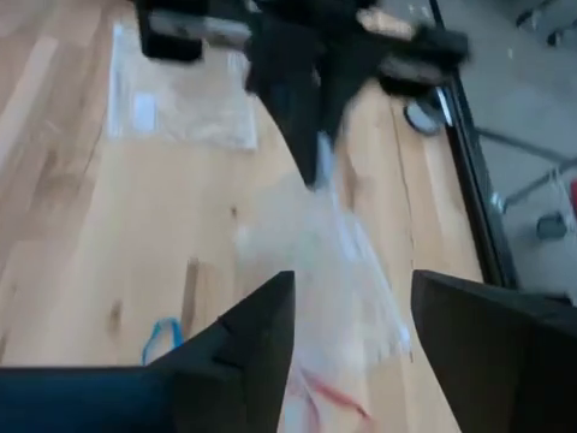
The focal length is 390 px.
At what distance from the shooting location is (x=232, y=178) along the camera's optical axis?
42.0 cm

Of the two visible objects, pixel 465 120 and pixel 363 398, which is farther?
pixel 465 120

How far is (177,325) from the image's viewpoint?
33.4 cm

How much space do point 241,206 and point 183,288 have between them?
4.06 inches

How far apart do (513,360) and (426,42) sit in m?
0.197

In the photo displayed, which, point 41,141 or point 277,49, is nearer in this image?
point 277,49

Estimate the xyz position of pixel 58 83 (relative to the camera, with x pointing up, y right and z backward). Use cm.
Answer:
(13.2, -22.8, -40.3)

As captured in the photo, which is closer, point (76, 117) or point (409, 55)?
point (409, 55)

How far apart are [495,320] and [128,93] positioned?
43.8 cm

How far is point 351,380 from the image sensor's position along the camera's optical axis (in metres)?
0.361

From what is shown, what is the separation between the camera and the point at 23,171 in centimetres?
35.2

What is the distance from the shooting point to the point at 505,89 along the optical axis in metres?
2.243

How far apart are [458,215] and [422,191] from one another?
0.061 m

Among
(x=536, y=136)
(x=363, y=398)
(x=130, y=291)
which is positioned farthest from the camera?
(x=536, y=136)

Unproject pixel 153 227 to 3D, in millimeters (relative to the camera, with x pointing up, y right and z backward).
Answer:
(-11, -123, -366)

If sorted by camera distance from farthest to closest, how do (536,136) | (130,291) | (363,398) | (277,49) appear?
1. (536,136)
2. (363,398)
3. (130,291)
4. (277,49)

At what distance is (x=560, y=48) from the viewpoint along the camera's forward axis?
2.818m

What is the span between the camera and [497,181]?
1.780 meters

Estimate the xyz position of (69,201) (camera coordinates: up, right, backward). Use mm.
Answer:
(13, -191, -352)

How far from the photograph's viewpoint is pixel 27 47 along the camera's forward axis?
410 mm

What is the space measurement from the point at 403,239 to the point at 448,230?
80 mm

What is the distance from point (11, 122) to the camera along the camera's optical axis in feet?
1.209

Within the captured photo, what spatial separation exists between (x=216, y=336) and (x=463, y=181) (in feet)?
1.793
